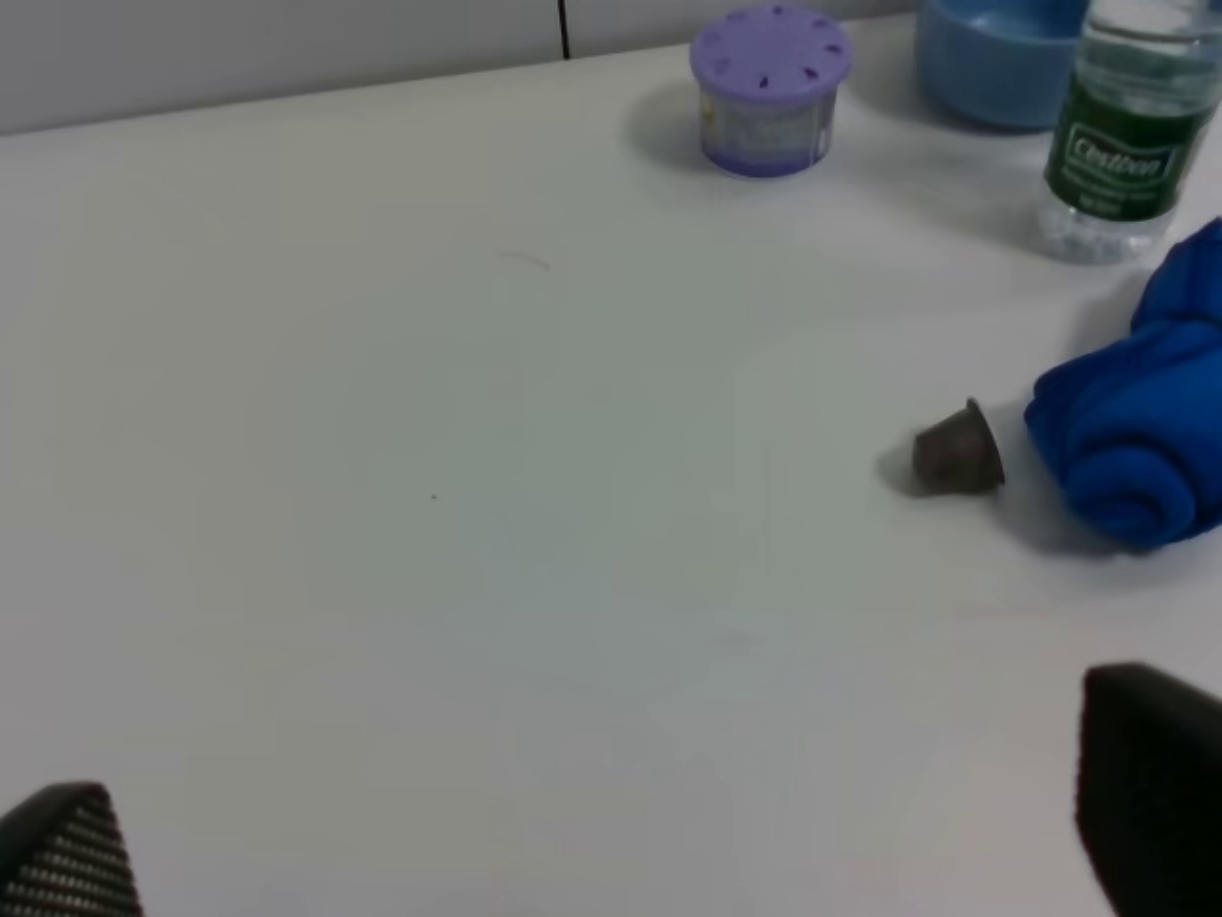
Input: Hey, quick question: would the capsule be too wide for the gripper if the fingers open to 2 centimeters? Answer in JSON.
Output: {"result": true}
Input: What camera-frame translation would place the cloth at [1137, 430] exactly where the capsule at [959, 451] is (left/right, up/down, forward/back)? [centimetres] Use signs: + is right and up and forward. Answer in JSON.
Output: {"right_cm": -5.0, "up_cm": -0.7, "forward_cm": 3.4}
